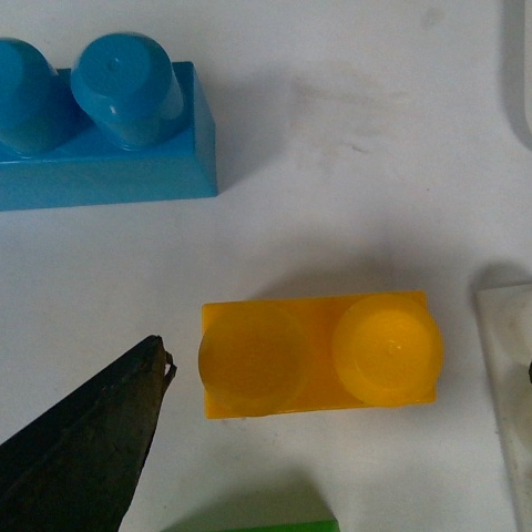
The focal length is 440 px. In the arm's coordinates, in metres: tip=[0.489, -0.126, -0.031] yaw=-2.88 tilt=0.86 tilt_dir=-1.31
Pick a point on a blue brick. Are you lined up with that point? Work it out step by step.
Blue brick: pixel (71, 133)
Going straight down, the gripper lands at: (347, 352)
Offset right in the image: about -0.078 m
Offset up in the image: about 0.062 m
Image right, in the arm's axes = (cos(yaw), sin(yaw)) = (cos(-2.88), sin(-2.88)) = (-0.966, -0.259)
Image up, in the arm's axes = (-sin(yaw), cos(yaw)) = (0.259, -0.966)
Move = offset right * image right + offset up * image up = -0.078 * (-0.966, -0.259) + 0.062 * (0.259, -0.966) = (0.091, -0.040) m
Goal = tip + move = (0.489, -0.126) + (0.091, -0.040) = (0.580, -0.166) m
Distance to move = sqrt(0.091^2 + (-0.040)^2) = 0.099 m
Lined up (within 0.02 m)? 0.099 >= 0.02, so no
